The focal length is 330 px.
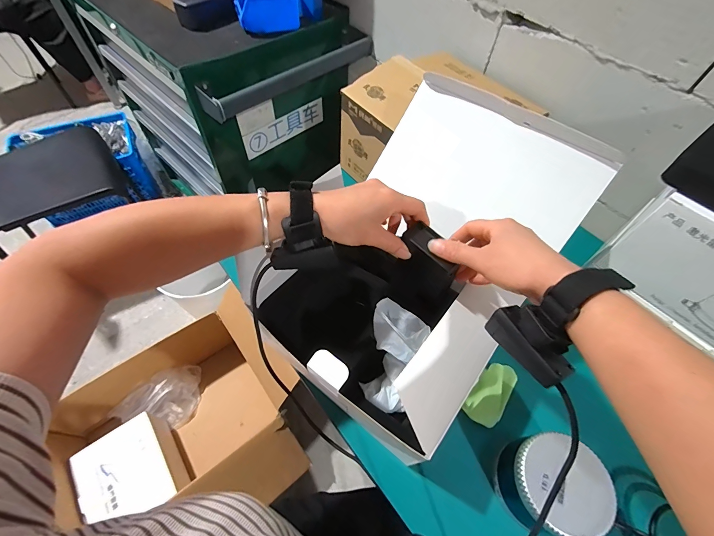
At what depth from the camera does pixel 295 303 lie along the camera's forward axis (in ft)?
1.517

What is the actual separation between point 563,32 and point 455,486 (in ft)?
2.254

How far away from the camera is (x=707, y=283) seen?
36.5 centimetres

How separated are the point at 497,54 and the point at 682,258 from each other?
1.552ft

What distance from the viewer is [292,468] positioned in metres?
0.919

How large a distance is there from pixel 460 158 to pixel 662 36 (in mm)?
305

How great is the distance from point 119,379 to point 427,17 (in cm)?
124.0

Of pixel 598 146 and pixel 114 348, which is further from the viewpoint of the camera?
pixel 114 348

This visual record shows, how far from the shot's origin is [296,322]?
463 mm

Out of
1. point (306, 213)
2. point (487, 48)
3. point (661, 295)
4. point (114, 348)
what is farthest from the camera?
point (114, 348)

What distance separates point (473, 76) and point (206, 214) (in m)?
0.588

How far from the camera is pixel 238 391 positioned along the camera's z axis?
1.147m

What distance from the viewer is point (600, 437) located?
442 millimetres

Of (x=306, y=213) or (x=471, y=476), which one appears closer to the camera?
(x=306, y=213)

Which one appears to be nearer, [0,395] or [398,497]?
[0,395]

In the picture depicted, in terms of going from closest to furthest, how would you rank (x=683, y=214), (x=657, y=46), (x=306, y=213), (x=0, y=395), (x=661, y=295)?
(x=0, y=395) → (x=306, y=213) → (x=683, y=214) → (x=661, y=295) → (x=657, y=46)

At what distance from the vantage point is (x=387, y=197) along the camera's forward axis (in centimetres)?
33.3

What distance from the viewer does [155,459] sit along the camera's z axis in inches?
37.67

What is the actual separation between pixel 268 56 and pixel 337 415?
79.3cm

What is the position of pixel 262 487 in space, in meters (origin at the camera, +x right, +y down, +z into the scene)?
(-0.251, 0.584, 0.883)

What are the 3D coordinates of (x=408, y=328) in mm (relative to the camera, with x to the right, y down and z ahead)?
(61, 71, 392)

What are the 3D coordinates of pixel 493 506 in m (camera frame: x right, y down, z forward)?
(0.165, 0.289, 0.401)

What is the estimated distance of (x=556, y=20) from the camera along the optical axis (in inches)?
20.56
